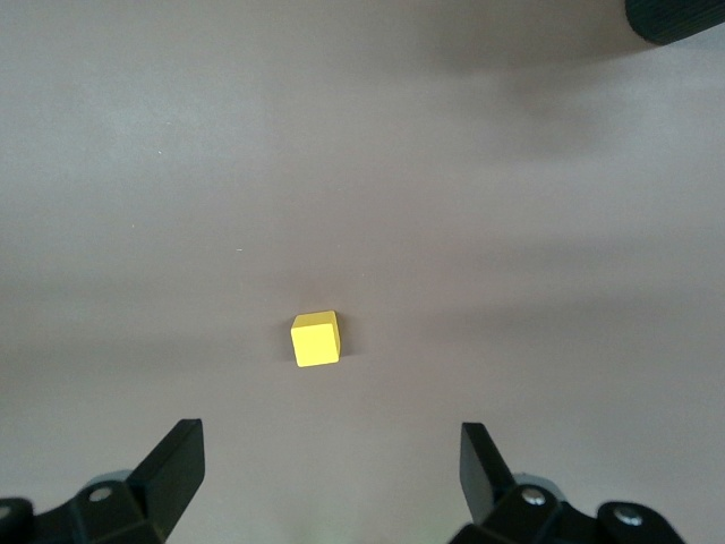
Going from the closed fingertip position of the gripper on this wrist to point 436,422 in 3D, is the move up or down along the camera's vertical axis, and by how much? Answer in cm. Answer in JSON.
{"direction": "down", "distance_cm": 14.1}

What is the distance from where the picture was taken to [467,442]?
14.0 centimetres

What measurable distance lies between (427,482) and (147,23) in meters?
0.669

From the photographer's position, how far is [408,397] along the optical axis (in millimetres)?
582

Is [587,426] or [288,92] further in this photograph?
[587,426]

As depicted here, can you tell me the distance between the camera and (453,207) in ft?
1.709

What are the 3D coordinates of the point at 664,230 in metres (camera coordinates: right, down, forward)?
(0.361, -0.052, 0.525)

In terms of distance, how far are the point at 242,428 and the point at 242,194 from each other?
316mm

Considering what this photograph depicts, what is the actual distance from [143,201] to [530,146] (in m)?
0.460

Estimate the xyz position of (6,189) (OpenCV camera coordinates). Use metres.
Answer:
(-0.429, -0.100, 0.519)

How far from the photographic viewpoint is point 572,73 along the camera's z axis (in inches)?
19.01

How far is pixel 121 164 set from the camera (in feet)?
1.677

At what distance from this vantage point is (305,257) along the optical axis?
1.762ft

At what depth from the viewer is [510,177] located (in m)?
0.512

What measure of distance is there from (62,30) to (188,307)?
0.337 meters

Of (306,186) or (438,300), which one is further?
(438,300)

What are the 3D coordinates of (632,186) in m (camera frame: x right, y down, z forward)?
(0.315, -0.103, 0.513)

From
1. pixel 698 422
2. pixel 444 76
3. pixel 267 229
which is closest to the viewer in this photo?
pixel 444 76

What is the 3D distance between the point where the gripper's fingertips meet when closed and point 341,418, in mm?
449

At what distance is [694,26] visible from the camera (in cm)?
41.0

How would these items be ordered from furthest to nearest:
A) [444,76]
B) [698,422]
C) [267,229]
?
1. [698,422]
2. [267,229]
3. [444,76]

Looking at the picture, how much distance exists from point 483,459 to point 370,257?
0.421m

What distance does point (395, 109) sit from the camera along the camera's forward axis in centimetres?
49.4

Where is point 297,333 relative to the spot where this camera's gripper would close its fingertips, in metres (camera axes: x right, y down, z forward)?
(-0.066, 0.008, 0.334)

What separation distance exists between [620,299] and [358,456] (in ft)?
1.314

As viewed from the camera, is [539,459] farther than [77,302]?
Yes

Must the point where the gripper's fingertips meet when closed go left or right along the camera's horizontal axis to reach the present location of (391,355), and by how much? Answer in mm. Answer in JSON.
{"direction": "right", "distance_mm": 44}
